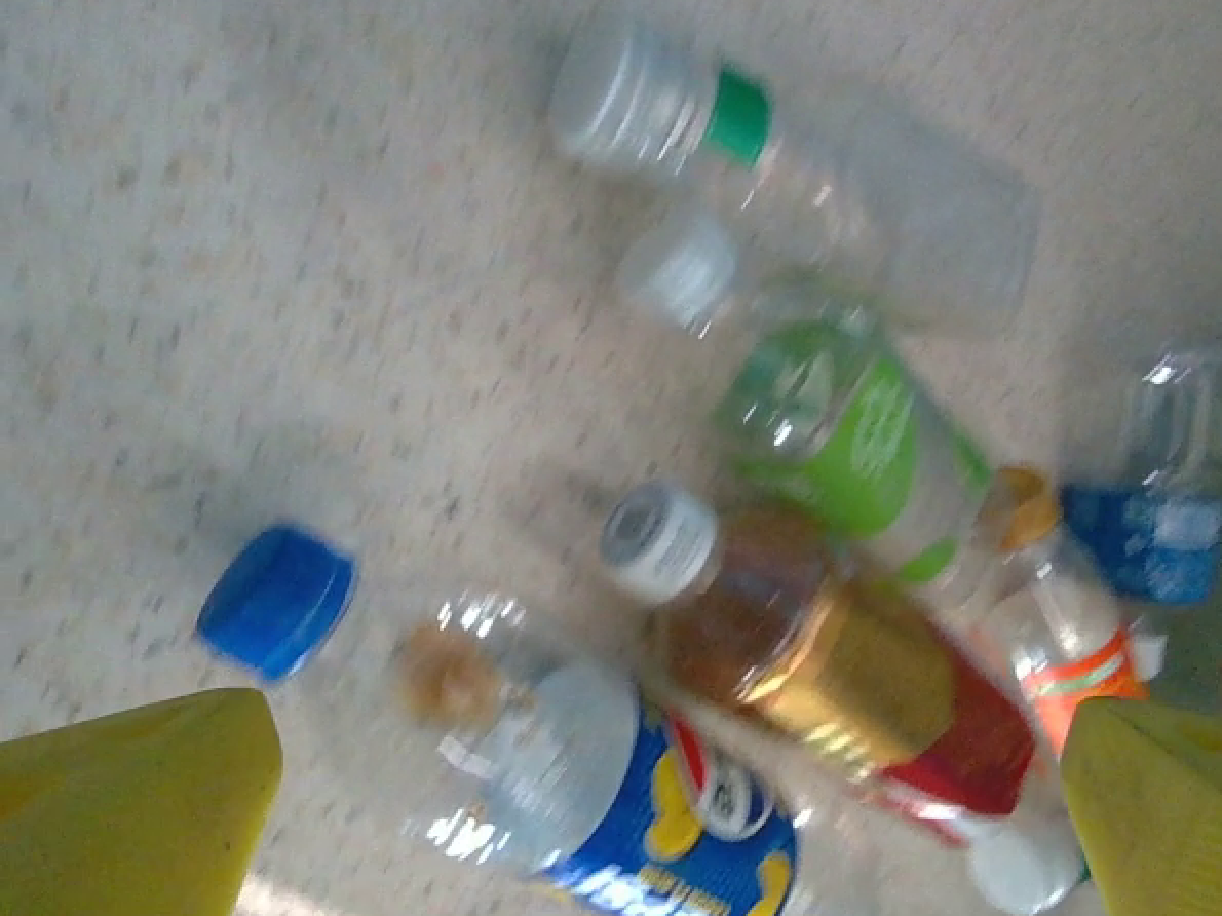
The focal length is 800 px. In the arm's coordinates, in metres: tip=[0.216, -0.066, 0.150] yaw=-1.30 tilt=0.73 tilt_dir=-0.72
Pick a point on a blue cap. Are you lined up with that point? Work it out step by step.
Blue cap: at (280, 596)
Going straight down, the gripper lands at: (345, 528)
Gap right in the image ≈ -0.023 m
Gap up in the image ≈ -0.005 m
Image right, in the arm's axes = (cos(yaw), sin(yaw)) = (cos(-1.30), sin(-1.30)) = (0.267, -0.964)
Image up, in the arm's axes = (-sin(yaw), cos(yaw)) = (0.964, 0.267)
Move = gap right · image right + gap up · image up = -0.023 · (0.267, -0.964) + (-0.005) · (0.964, 0.267) = (-0.011, 0.021) m
Target = tip + move = (0.216, -0.066) + (-0.011, 0.021) = (0.205, -0.045) m
Distance to move = √((-0.011)² + 0.021²) = 0.024 m
Lined up (within 0.02 m)? 0.024 ≥ 0.02, so no
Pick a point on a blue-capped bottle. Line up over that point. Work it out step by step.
Blue-capped bottle: at (514, 750)
Going straight down, the gripper lands at: (345, 528)
Gap right in the image ≈ 0.026 m
Gap up in the image ≈ -0.051 m
Image right, in the arm's axes = (cos(yaw), sin(yaw)) = (cos(-1.30), sin(-1.30)) = (0.267, -0.964)
Image up, in the arm's axes = (-sin(yaw), cos(yaw)) = (0.964, 0.267)
Move = gap right · image right + gap up · image up = 0.026 · (0.267, -0.964) + (-0.051) · (0.964, 0.267) = (-0.042, -0.039) m
Target = tip + move = (0.216, -0.066) + (-0.042, -0.039) = (0.174, -0.105) m
Distance to move = √((-0.042)² + (-0.039)²) = 0.057 m
Already lined up (within 0.02 m)? 0.057 ≥ 0.02, so no
